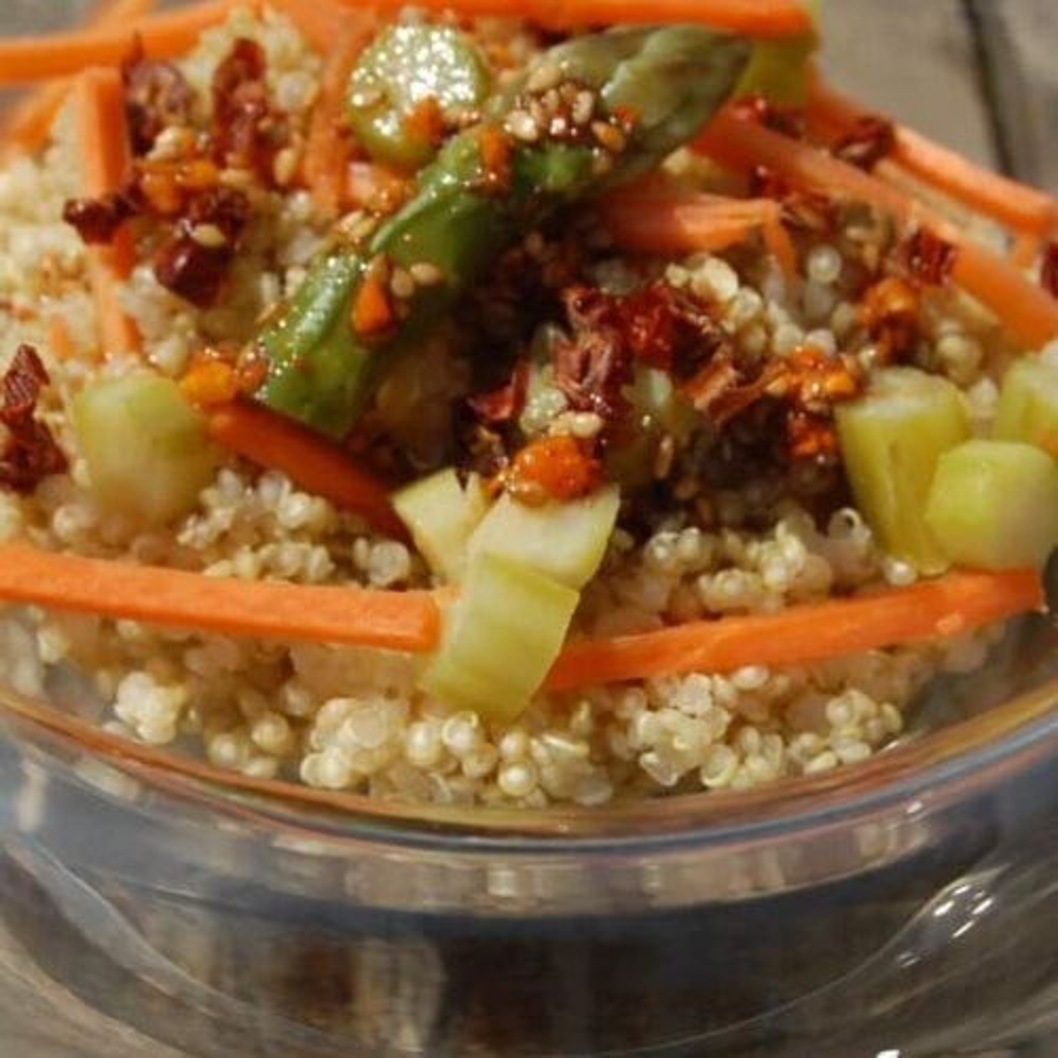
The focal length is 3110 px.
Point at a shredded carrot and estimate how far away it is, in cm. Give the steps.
Position in the image: (805, 631)
Edge pixels: (551, 673), (1042, 589)
Apparent size = √((1042 - 551)² + (673 - 589)²) = 498 px
Physical size ≈ 4.5 cm
Depth = focal length · physical size / apparent size = 3110 · 4.5 / 498 = 28.1 cm
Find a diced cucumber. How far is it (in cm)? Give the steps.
Position in the image: (900, 455)
Edge pixels: (900, 557), (902, 369)
Apparent size = √((902 - 900)² + (557 - 369)²) = 188 px
Physical size ≈ 1.8 cm
Depth = focal length · physical size / apparent size = 3110 · 1.8 / 188 = 29.8 cm
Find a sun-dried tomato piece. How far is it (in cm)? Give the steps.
Position in the image: (244, 111)
Edge pixels: (240, 39), (246, 168)
Apparent size = √((246 - 240)² + (168 - 39)²) = 129 px
Physical size ≈ 1.3 cm
Depth = focal length · physical size / apparent size = 3110 · 1.3 / 129 = 31.3 cm
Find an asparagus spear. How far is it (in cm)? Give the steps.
Position in the image: (487, 204)
Edge pixels: (259, 398), (707, 30)
Apparent size = √((707 - 259)² + (398 - 30)²) = 580 px
Physical size ≈ 5.4 cm
Depth = focal length · physical size / apparent size = 3110 · 5.4 / 580 = 29.0 cm
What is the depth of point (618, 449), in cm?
28.3
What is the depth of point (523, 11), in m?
0.306
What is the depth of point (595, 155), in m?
0.291
